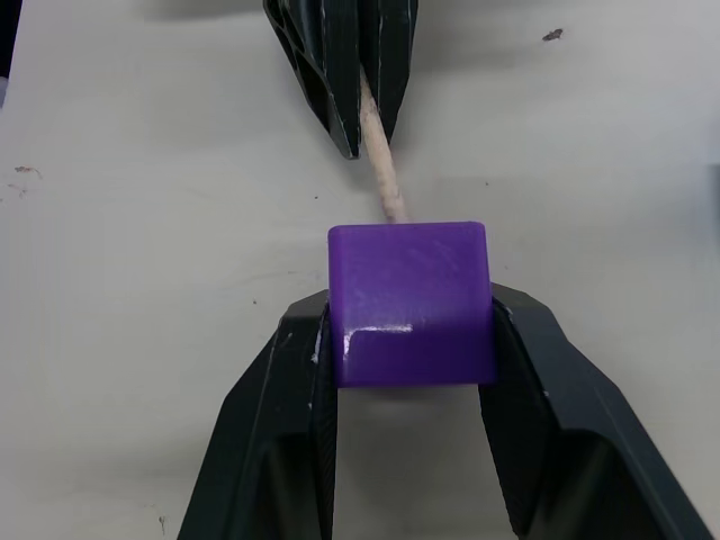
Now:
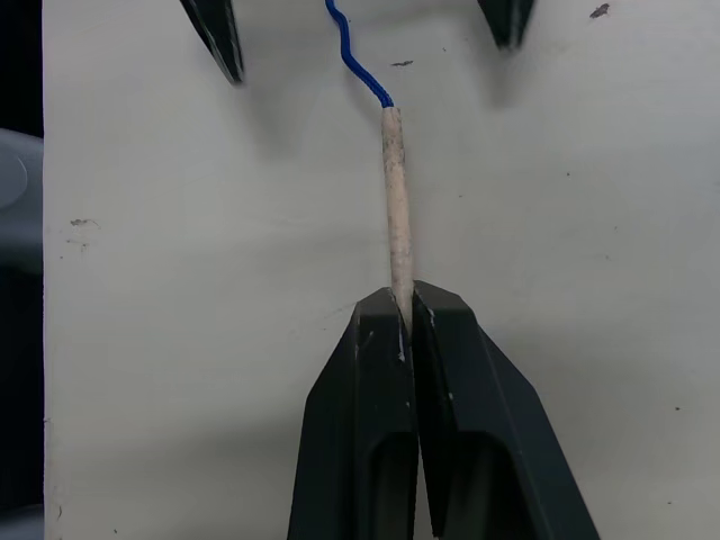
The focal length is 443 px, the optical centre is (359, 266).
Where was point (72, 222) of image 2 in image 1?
[16, 168]
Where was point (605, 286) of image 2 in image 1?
hidden
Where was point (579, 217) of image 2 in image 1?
[489, 227]
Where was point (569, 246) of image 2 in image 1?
hidden
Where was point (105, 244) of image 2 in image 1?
[43, 193]
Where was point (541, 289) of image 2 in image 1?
hidden
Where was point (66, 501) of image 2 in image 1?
out of view
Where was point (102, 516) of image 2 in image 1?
out of view
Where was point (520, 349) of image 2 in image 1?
hidden
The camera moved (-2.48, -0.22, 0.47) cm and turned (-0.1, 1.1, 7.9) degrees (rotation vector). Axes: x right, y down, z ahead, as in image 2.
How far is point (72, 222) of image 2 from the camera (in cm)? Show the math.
Match in image 1: (16, 168)
Lens distortion: small
With the camera's turn undone = (16, 168) rotated by (0.1, -1.1, -7.9) degrees = (-8, 215)
Shift in x = -8 − 72 = -80 px
Pixels from centre = -8 − 359 = -367 px
Depth = (focal length × move right − pixels from centre × move ahead) ÷ shift = (443 × (-2.48) − (-367) × 0.47) ÷ (-80) = (-1098.64 − (-172.49)) ÷ (-80) = -926.15 ÷ (-80) = 11.6 cm
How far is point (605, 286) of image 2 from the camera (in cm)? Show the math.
Match in image 1: hidden, so can't triangulate
Depth by eye ≈ 10.2 cm
